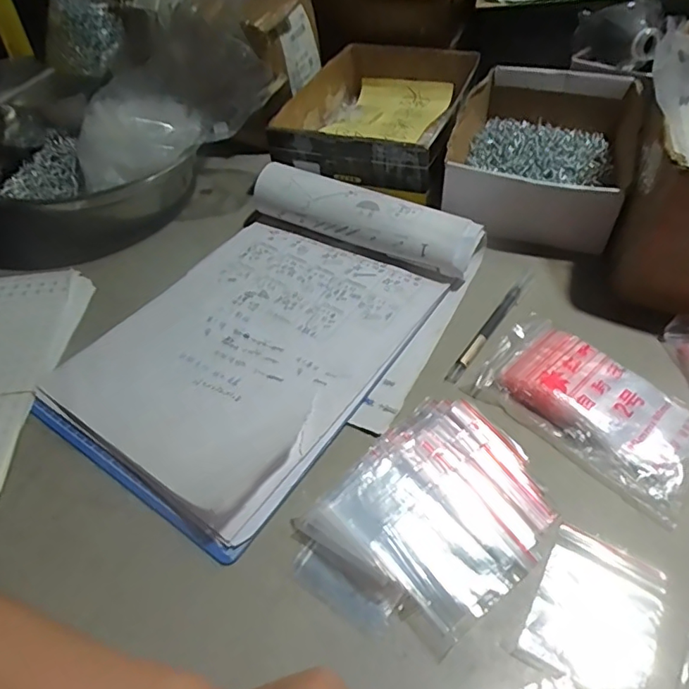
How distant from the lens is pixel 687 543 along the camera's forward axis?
299 mm

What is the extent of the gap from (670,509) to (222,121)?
514mm

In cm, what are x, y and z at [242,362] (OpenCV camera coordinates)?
(-8.0, 1.4, 40.8)

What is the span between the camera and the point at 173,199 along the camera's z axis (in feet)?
1.89

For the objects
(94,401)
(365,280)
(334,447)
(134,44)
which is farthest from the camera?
(134,44)

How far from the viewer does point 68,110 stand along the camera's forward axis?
643mm

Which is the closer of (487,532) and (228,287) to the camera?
(487,532)

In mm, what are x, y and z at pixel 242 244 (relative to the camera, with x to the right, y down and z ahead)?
(-100, -98, 513)

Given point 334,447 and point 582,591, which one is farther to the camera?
point 334,447

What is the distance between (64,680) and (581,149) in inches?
24.77

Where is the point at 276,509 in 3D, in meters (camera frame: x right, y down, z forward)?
(-0.043, 0.104, 0.328)

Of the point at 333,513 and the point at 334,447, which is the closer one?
the point at 333,513

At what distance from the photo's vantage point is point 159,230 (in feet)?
1.84

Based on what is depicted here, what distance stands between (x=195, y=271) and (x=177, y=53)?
253 millimetres

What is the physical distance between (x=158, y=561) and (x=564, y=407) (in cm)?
27.7

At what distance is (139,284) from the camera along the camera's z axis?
498 mm

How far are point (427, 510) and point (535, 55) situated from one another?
1.901 ft

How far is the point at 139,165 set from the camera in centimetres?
53.4

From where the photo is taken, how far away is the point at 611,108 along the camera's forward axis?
23.59 inches

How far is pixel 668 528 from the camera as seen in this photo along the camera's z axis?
1.004 feet

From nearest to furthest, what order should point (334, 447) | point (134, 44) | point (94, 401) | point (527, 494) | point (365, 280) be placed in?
point (527, 494)
point (334, 447)
point (94, 401)
point (365, 280)
point (134, 44)

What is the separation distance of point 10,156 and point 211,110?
0.33 metres

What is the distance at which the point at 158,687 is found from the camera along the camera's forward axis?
9.27 inches
